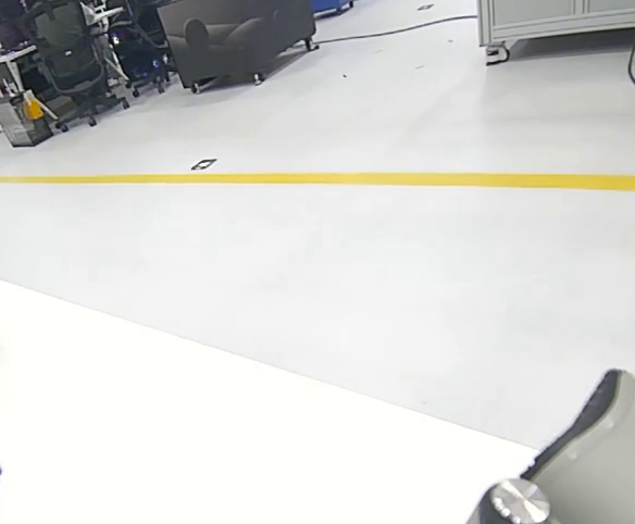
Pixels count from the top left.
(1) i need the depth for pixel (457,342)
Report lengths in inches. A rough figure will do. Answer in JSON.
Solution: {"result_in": 51}
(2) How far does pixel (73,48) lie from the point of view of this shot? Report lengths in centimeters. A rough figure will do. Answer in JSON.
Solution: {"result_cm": 262}
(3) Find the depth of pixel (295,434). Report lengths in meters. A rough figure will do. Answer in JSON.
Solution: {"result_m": 0.39}
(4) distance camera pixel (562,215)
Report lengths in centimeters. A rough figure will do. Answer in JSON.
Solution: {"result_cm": 166}
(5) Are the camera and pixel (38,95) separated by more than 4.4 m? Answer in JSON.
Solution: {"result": false}
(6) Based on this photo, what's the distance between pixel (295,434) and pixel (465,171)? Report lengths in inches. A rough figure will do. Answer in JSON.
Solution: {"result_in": 71}
